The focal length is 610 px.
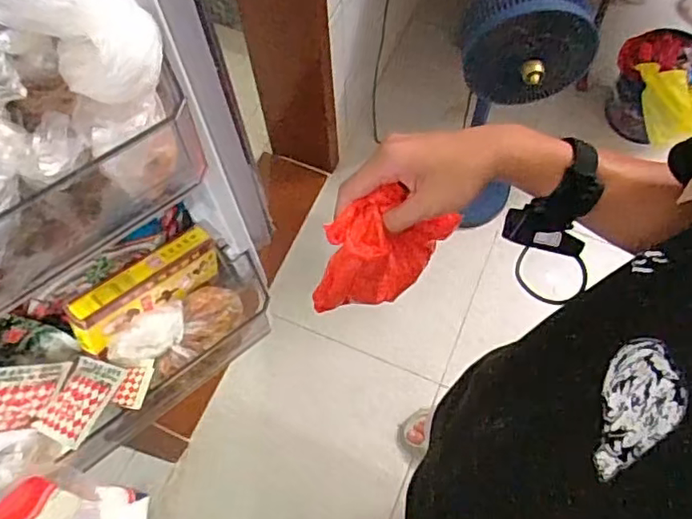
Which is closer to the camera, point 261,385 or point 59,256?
point 59,256

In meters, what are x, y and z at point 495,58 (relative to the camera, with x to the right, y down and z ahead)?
(0.322, -0.434, 1.282)

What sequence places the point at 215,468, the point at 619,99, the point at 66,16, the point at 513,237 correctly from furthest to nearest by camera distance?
the point at 619,99 → the point at 215,468 → the point at 513,237 → the point at 66,16

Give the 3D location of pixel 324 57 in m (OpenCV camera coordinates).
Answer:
(-0.071, -0.691, 2.064)

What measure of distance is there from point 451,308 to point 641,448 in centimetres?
160.6

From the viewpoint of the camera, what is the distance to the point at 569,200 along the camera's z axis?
51.0 cm

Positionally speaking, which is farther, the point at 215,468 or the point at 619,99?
the point at 619,99

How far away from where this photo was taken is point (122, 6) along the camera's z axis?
254mm

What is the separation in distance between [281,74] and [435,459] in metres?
1.71

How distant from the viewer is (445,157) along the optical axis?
49.9 centimetres

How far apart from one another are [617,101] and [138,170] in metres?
2.21

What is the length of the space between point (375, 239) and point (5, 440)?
0.33 m

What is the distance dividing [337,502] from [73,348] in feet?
4.40

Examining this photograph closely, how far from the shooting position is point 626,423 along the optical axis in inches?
12.01

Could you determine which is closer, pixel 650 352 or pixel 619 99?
pixel 650 352

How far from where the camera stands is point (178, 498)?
1.66 metres

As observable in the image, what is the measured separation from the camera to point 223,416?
1746 millimetres

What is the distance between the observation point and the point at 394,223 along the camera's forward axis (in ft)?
1.73

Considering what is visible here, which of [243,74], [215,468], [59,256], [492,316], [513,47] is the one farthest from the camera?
[243,74]

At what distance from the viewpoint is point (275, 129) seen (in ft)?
7.70

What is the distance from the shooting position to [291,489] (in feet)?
5.57

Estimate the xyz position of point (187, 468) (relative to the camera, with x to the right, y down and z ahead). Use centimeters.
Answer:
(-43.1, 57.0, 169.4)

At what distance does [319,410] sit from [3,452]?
1.35 m
